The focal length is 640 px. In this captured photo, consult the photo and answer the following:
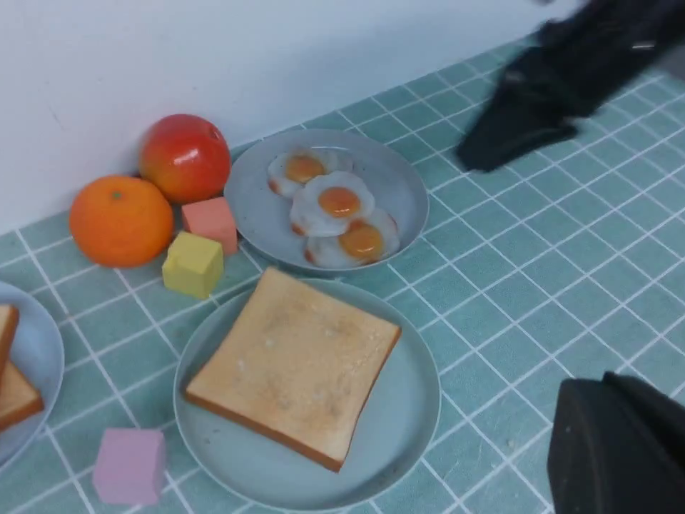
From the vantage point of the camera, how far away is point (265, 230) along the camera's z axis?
0.570 m

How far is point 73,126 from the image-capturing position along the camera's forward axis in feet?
1.658

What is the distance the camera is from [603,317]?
55.4 centimetres

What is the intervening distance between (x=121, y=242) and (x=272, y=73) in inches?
8.61

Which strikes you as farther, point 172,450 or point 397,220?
point 397,220

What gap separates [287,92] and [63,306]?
287mm

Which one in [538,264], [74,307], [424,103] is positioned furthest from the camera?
[424,103]

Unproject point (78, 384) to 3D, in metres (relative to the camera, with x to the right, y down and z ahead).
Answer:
(-0.182, 0.088, 0.448)

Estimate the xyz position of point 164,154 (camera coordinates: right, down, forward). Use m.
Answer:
(-0.142, -0.082, 0.518)

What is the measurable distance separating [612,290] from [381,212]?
0.219 metres

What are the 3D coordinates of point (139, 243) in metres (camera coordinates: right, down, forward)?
(-0.156, -0.010, 0.498)

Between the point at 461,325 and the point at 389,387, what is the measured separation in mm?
94

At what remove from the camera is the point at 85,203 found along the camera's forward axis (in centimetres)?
49.1

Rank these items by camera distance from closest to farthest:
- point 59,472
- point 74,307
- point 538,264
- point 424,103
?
1. point 59,472
2. point 74,307
3. point 538,264
4. point 424,103

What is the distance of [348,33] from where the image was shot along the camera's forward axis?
62.9cm

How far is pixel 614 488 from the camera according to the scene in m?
0.084

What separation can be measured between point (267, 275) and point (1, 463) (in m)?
0.204

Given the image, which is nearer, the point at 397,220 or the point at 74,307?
the point at 74,307

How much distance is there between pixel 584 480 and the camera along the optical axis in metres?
0.094

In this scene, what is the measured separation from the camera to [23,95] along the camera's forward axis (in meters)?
0.464

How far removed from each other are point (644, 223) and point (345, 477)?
411 millimetres

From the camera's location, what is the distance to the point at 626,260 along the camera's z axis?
605 millimetres
